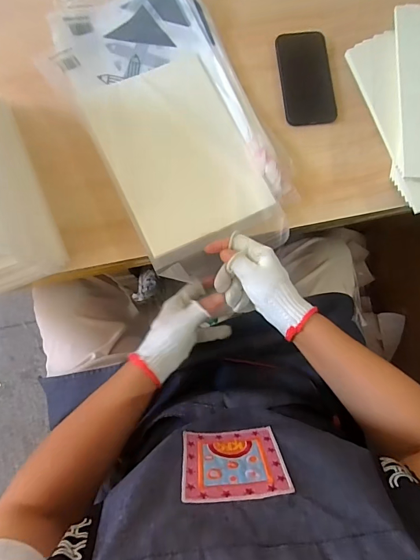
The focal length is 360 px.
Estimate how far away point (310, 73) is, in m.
0.533
